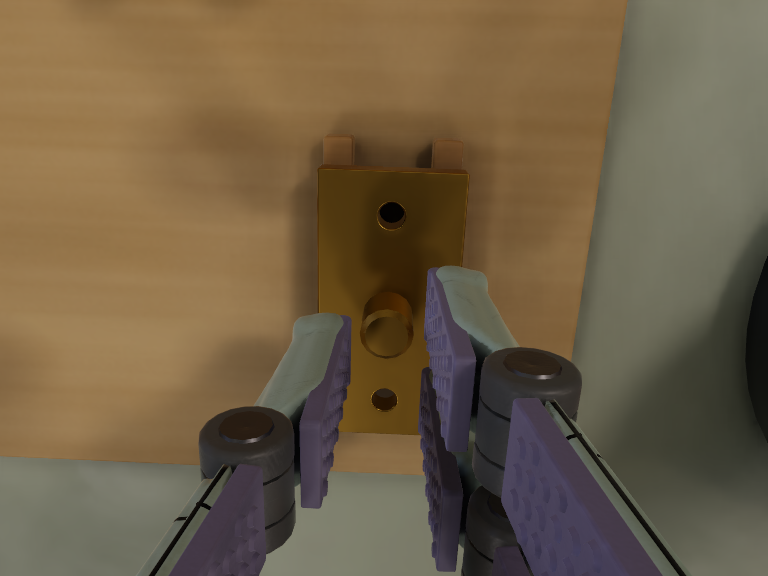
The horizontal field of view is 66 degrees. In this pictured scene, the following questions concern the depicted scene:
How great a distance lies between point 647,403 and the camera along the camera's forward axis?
0.205 meters

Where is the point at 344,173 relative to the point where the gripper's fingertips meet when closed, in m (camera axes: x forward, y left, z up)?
(0.025, 0.011, 0.051)

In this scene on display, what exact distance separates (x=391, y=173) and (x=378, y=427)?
77 millimetres

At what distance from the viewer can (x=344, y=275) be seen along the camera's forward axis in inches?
6.41

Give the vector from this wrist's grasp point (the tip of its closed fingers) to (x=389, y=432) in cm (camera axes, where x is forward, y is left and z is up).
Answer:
(5.1, -0.1, -2.3)

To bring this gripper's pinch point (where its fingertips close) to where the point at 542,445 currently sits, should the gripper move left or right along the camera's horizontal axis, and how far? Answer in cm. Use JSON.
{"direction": "right", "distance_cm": 1.9}

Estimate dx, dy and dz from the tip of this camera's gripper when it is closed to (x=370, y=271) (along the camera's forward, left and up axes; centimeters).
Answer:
(3.3, 0.4, 2.6)

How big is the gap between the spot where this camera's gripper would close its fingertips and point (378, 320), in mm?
25

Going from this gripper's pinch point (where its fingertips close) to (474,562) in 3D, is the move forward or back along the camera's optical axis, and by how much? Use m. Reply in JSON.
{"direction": "back", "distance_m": 0.032}

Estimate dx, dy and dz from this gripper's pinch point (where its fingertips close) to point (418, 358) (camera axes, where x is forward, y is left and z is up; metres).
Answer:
(0.042, -0.010, 0.001)

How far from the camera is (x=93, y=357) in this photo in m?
0.191

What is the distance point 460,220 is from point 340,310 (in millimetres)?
42

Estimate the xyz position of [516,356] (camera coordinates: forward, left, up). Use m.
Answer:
(0.091, -0.020, -0.011)

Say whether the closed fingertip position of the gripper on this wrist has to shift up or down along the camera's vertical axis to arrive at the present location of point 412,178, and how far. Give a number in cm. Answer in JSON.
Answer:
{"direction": "up", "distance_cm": 5.0}

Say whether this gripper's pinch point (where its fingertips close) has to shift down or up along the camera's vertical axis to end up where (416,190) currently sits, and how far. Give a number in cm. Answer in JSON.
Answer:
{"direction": "up", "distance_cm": 4.7}

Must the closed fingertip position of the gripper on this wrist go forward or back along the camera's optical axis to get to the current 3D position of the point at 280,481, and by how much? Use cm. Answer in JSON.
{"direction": "back", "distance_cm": 3.7}

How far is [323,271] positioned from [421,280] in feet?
0.089

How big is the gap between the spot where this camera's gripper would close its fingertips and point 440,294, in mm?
24

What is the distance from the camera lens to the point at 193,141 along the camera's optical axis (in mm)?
167

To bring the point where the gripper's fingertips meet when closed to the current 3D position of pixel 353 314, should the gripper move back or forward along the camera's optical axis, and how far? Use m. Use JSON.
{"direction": "forward", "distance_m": 0.038}
